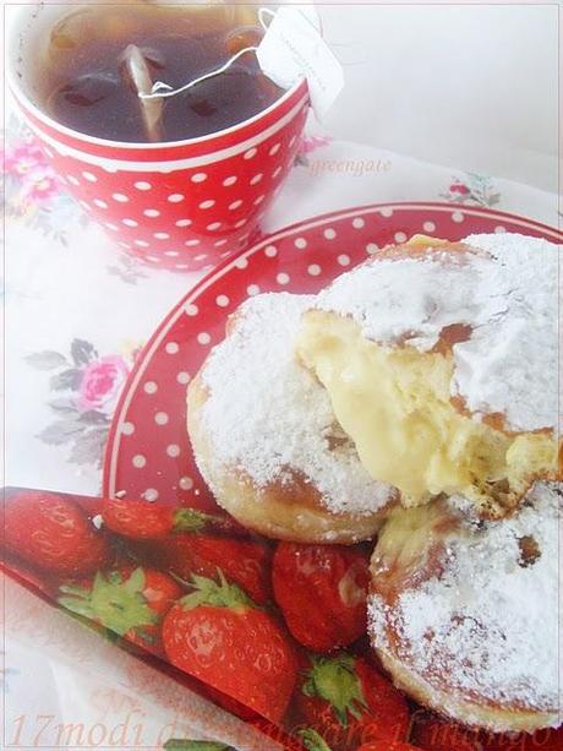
How far is the tea bag string at (173, 92) from me, looking through this camera? Reply in plain English.
=> Roughly 42.9 cm.
Say which is more distant from the camera: the tea bag at (143, 90) or the spot at pixel (541, 107). Reply in plain English.
=> The spot at pixel (541, 107), I'd say.
Checking: how far is the powdered sugar doughnut at (278, 435) from my camera right now? Reply in plain English.
=> Looks like 38.9 cm.
Which of these is closer to the viewer: the spot at pixel (436, 526) or the spot at pixel (160, 83)? Reply in plain English.
=> It's the spot at pixel (436, 526).
Is the tea bag paper tag at (300, 58) at less than 77 cm from the camera?
=> Yep
